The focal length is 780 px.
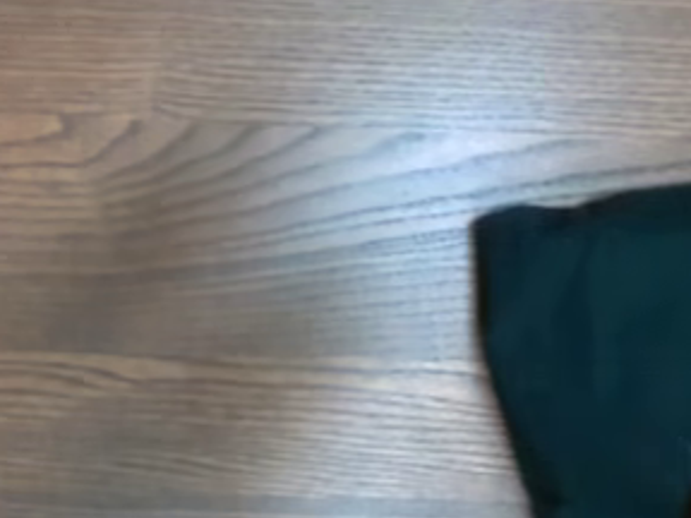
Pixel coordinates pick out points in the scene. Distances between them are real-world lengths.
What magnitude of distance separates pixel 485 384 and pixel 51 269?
23.3cm

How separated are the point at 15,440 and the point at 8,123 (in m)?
0.163

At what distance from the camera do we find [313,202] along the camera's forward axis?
0.406 meters

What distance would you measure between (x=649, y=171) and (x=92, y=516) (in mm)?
343

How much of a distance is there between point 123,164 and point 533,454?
0.262 meters

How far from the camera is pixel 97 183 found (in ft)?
1.304

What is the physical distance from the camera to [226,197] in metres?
0.402

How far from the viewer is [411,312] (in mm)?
411

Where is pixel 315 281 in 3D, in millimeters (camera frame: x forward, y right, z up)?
(407, -16, -11)

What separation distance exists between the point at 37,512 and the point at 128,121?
20.7 centimetres

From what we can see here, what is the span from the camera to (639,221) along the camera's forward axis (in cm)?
41.2

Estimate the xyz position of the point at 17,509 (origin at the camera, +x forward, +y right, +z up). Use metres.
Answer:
(0.401, -0.169, -0.129)

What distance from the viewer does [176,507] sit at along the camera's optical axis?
1.333 feet

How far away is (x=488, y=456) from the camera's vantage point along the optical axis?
41.7 cm

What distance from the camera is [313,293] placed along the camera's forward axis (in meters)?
0.407

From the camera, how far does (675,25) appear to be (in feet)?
1.365

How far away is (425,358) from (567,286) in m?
0.082

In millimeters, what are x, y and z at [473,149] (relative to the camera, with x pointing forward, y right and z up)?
(411, 67, 58)
